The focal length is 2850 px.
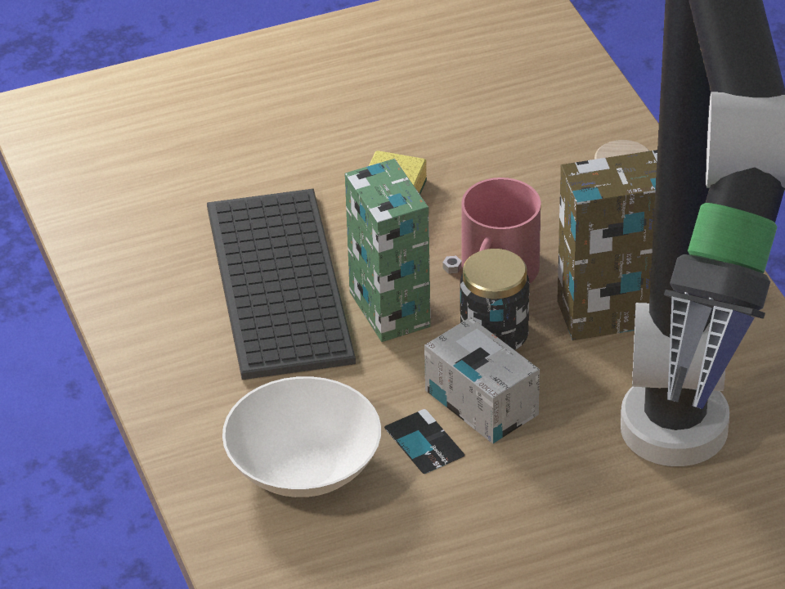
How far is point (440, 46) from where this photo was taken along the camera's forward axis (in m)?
3.66

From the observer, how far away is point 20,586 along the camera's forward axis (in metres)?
3.89

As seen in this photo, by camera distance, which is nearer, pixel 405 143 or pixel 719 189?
pixel 719 189

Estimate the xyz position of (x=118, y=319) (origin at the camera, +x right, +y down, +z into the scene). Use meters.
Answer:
(-0.316, 0.029, 3.288)

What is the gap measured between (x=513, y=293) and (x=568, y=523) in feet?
0.94

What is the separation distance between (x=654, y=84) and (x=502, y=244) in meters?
1.47

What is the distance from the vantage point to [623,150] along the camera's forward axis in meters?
3.28

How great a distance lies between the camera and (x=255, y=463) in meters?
3.10

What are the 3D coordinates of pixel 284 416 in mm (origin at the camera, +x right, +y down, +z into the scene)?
(-118, 134, 3139)

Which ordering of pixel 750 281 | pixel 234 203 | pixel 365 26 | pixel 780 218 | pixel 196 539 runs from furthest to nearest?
pixel 780 218 > pixel 365 26 > pixel 234 203 > pixel 196 539 > pixel 750 281

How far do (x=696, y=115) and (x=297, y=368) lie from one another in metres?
0.60

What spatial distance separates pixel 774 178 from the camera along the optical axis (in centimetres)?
265.7

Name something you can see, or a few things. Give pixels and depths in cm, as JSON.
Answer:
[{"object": "nut", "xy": [452, 267], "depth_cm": 332.9}, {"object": "keyboard", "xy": [280, 285], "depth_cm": 330.5}]

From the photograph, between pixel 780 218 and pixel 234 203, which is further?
pixel 780 218

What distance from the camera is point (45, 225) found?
341.4 centimetres

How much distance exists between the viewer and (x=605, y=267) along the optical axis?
3180mm

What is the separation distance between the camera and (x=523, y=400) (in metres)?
3.12

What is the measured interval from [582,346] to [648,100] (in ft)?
4.81
